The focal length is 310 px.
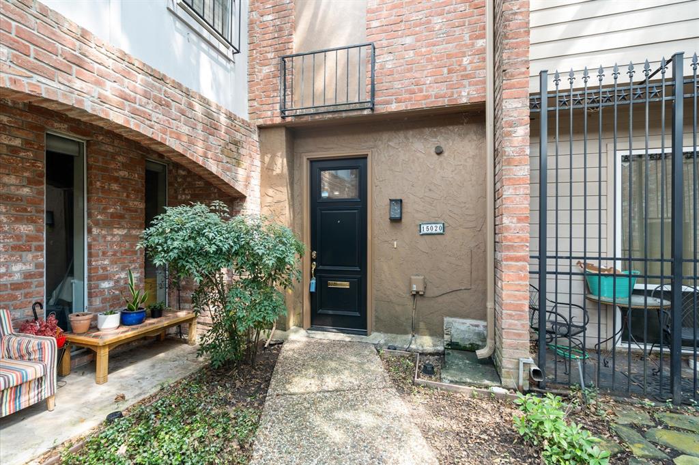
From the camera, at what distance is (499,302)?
279 centimetres

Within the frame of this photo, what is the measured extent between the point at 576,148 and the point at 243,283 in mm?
3909

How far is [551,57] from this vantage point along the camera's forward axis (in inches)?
131

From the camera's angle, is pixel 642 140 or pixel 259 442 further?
pixel 642 140

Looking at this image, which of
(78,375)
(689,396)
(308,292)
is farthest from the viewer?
(308,292)

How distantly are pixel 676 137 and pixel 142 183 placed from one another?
5.39 metres

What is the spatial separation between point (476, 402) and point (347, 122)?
10.9 ft

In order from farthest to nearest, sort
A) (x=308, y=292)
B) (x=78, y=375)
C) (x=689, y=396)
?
(x=308, y=292) → (x=78, y=375) → (x=689, y=396)

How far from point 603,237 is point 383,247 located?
245 centimetres

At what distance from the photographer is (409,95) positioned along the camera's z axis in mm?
3561

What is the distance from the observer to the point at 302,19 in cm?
412

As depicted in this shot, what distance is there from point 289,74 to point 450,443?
4.31 m

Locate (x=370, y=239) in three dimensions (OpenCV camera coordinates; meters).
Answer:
(0.27, 0.09, 3.94)

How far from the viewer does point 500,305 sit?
8.89 ft

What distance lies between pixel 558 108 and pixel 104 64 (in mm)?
3589

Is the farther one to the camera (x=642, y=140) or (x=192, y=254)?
(x=642, y=140)

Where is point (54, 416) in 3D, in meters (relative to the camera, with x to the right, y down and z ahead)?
(-2.26, 1.41, 2.35)

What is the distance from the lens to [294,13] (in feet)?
13.3

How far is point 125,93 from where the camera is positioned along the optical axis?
244 cm

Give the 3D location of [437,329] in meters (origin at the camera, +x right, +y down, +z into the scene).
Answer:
(1.07, 1.18, 3.72)

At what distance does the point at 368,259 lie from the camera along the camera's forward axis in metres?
3.94

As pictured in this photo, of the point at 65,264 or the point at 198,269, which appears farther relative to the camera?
the point at 65,264

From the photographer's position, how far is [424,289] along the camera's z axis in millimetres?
3748
